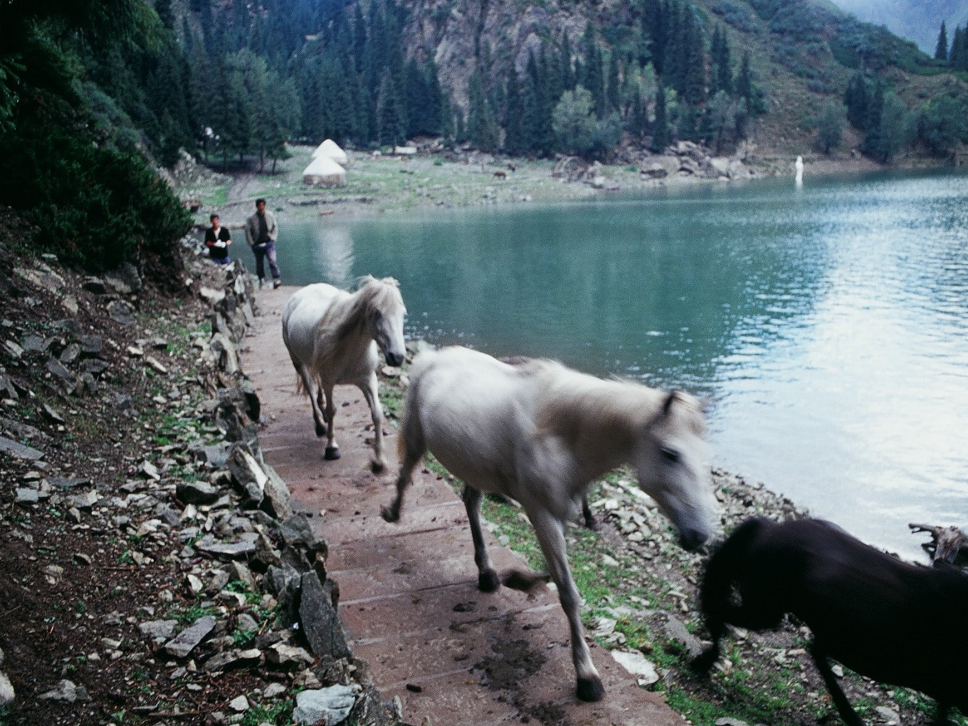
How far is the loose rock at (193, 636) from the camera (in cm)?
361.3
